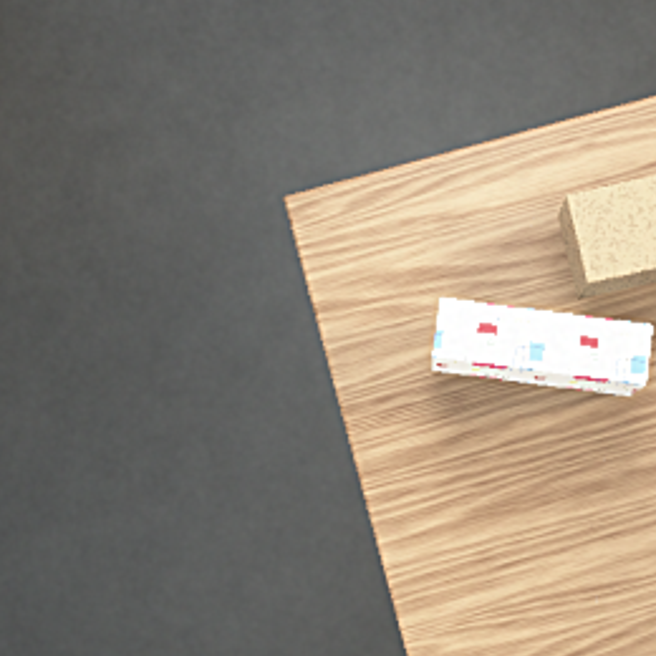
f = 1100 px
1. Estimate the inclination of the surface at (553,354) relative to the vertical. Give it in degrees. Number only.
90
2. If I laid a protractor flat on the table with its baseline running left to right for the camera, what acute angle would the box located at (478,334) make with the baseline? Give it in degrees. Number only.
8
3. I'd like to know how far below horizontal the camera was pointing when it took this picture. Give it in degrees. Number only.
78
